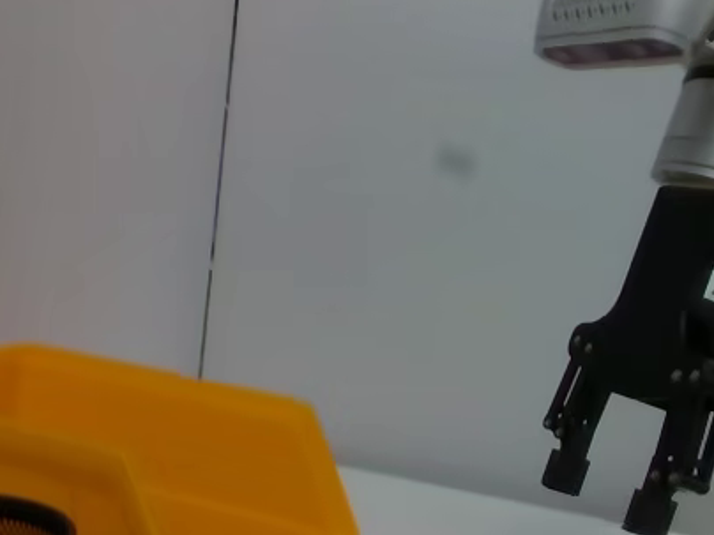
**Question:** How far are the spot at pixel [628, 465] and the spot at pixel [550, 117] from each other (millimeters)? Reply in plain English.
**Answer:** The vector from the spot at pixel [628, 465] to the spot at pixel [550, 117] has a length of 279 mm.

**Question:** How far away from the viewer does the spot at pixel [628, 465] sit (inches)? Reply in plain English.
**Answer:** The spot at pixel [628, 465] is at a depth of 32.8 in.

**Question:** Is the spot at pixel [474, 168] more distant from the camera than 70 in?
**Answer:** no

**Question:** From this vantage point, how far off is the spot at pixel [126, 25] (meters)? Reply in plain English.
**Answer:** The spot at pixel [126, 25] appears at a camera distance of 0.743 m.

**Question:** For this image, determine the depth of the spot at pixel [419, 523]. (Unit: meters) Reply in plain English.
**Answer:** Looking through the camera, the spot at pixel [419, 523] is about 0.736 m away.

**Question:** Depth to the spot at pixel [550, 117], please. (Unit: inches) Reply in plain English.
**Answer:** The estimated depth of the spot at pixel [550, 117] from the camera is 33.0 in.

